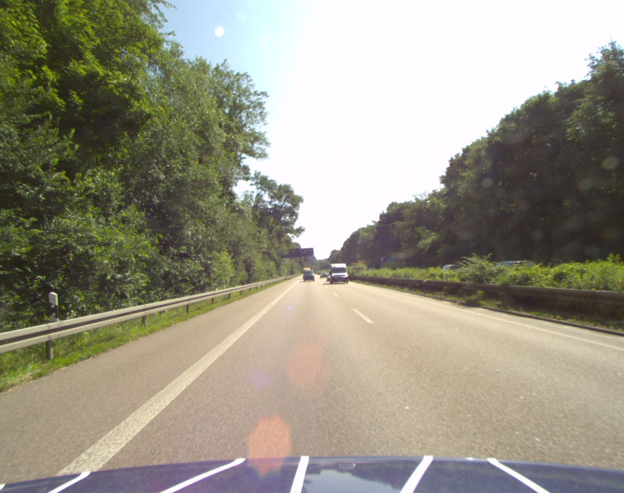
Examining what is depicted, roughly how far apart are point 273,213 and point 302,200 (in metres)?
6.75

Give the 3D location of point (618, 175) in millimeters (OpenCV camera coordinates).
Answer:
(27417, -6269, 33903)

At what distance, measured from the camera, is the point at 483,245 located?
50.4 m

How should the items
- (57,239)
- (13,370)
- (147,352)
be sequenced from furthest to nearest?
1. (57,239)
2. (147,352)
3. (13,370)

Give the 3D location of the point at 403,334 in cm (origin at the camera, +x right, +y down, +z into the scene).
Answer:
(228, 225, 911)

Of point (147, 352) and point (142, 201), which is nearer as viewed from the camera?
point (147, 352)

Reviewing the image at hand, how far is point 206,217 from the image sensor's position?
72.3 ft

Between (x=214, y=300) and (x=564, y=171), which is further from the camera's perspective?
(x=564, y=171)

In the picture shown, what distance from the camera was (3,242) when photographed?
7.62m

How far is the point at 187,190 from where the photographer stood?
1859cm

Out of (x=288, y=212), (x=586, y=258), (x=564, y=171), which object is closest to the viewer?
(x=586, y=258)

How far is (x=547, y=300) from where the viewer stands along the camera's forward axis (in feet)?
35.1

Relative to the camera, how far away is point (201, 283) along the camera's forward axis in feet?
72.9

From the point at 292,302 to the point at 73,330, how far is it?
1289cm

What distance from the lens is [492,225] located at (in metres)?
45.2

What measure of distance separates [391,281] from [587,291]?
22333 mm

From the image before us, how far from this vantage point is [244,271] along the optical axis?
109 ft

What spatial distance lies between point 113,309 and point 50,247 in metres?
4.11

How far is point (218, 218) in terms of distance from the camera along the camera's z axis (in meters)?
22.4

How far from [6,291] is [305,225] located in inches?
2810

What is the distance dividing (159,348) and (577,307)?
10.8 metres

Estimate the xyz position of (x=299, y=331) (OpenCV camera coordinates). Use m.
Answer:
(-0.36, 2.41, 10.14)

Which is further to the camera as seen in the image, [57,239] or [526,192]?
[526,192]
